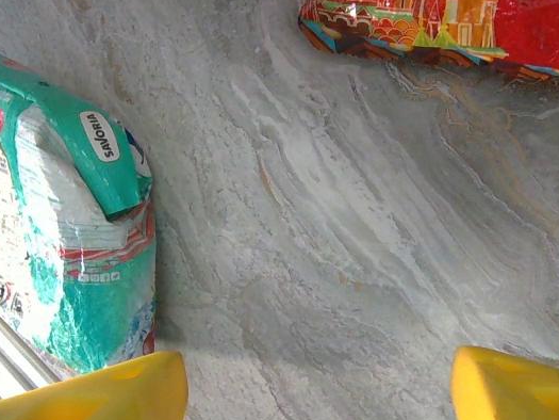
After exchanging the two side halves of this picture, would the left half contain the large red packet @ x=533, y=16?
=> Yes.
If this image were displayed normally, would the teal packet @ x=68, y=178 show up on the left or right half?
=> Left.
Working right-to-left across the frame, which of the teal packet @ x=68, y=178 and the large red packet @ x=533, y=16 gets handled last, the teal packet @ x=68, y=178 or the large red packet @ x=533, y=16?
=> The teal packet.
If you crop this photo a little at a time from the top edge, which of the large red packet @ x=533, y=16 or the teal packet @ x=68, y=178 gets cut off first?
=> The large red packet.
